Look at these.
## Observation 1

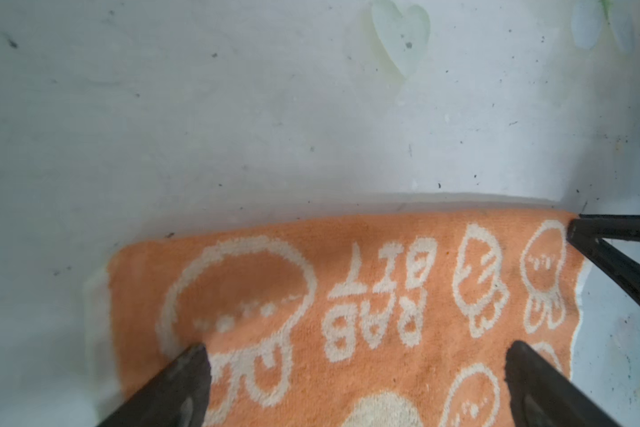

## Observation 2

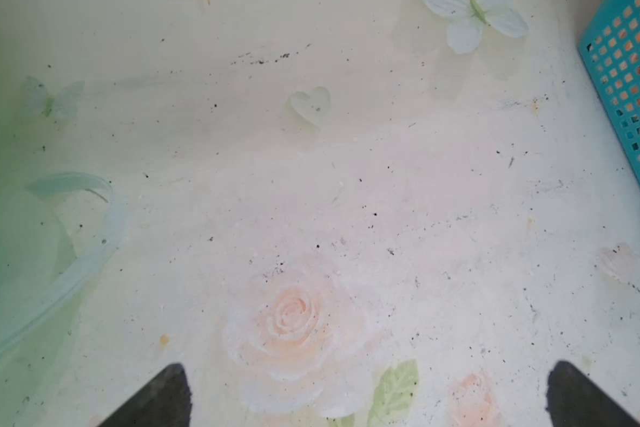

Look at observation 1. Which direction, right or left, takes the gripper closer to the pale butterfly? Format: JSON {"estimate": "right"}
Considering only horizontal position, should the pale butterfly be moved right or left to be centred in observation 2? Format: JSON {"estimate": "right"}
